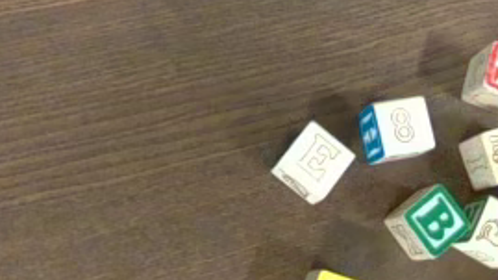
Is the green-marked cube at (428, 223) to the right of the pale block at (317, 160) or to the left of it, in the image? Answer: Right.
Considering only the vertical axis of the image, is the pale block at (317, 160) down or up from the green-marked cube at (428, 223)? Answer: Up.
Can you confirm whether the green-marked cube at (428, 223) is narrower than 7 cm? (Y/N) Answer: Y.
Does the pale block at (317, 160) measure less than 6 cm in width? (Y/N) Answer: Y.
